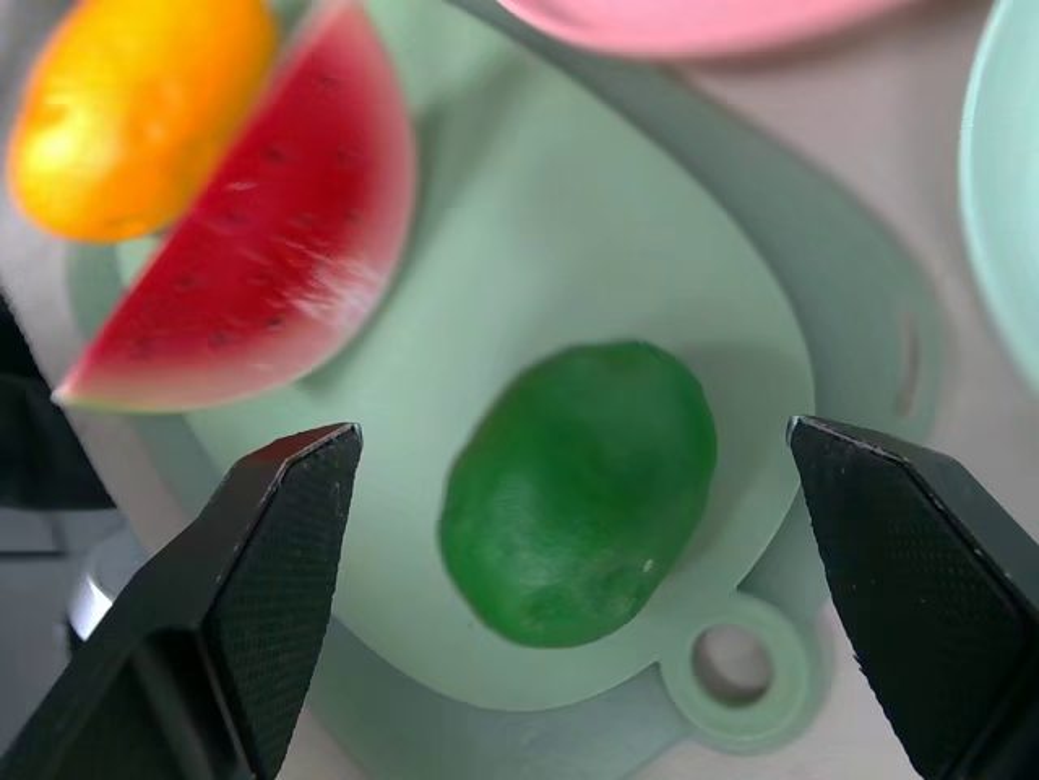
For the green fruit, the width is 5.3 cm.
